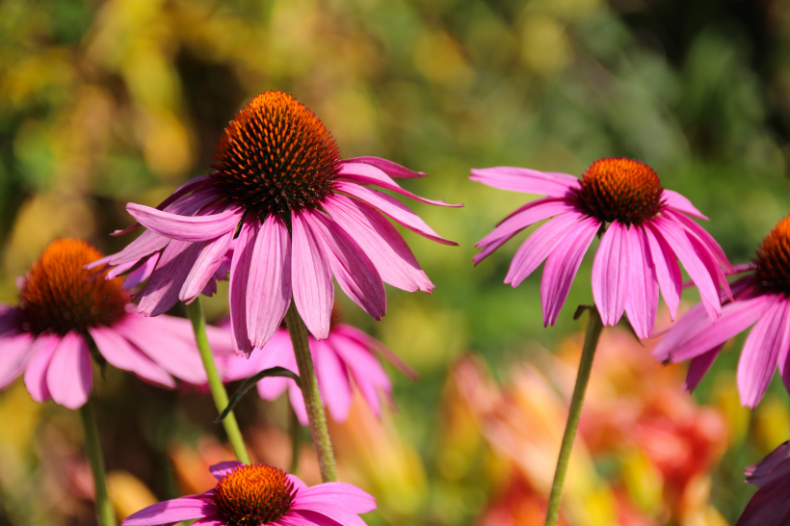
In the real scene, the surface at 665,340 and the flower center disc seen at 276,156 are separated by 121 mm, point to point.
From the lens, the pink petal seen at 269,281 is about 253 mm away.
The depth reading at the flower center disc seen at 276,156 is 283 mm.
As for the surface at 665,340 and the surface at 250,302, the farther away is the surface at 665,340.
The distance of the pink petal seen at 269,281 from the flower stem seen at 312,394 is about 34 mm.
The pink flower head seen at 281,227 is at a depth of 268 mm.
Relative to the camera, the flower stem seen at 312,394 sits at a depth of 267 mm.
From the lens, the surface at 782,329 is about 279 mm away.
